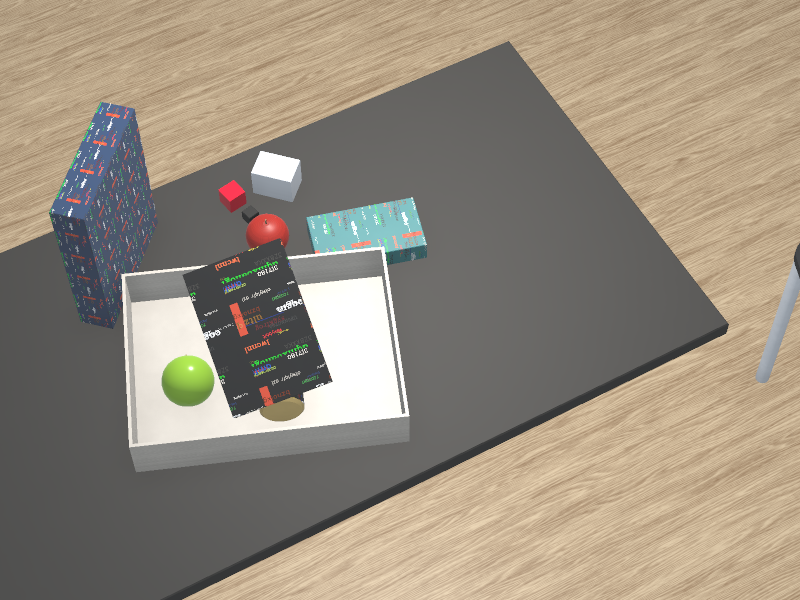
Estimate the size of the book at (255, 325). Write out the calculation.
Physical size ≈ 22.1 cm
Endpoints: (231, 256), (282, 399)
Apparent size = √((282 - 231)² + (399 - 256)²) = 152 px
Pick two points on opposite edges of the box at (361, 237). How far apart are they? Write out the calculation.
Physical size ≈ 17.6 cm
Endpoints: (311, 247), (421, 227)
Apparent size = √((421 - 311)² + (247 - 227)²) = 112 px
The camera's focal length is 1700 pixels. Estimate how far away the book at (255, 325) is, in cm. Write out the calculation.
Depth = focal length × physical size / apparent size = 1700 × 22.1 / 152 = 247.2 cm
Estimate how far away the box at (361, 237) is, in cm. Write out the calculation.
Depth = focal length × physical size / apparent size = 1700 × 17.6 / 112 = 267.1 cm
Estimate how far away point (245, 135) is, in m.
3.890
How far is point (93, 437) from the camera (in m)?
2.493
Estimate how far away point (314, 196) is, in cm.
273.8
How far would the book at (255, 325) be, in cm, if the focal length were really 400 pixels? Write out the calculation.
Depth = focal length × physical size / apparent size = 400 × 22.1 / 152 = 58.2 cm
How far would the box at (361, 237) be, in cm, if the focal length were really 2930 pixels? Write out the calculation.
Depth = focal length × physical size / apparent size = 2930 × 17.6 / 112 = 460.4 cm
